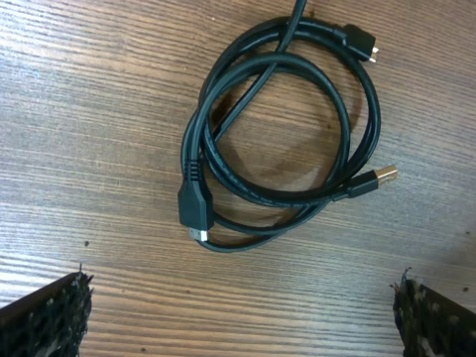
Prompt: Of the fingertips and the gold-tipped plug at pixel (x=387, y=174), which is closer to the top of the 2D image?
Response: the gold-tipped plug at pixel (x=387, y=174)

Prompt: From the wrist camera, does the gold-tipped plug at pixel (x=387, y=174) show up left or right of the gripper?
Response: right

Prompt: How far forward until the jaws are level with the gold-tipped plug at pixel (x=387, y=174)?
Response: 10.0 cm

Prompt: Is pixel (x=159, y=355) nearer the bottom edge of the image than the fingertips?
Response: yes

